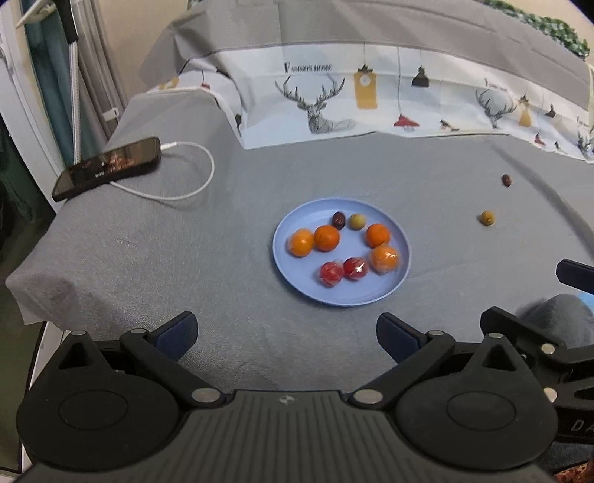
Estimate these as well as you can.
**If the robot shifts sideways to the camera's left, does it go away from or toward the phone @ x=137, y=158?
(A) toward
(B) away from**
(A) toward

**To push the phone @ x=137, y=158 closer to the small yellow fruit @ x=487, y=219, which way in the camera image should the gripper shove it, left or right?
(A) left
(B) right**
(B) right

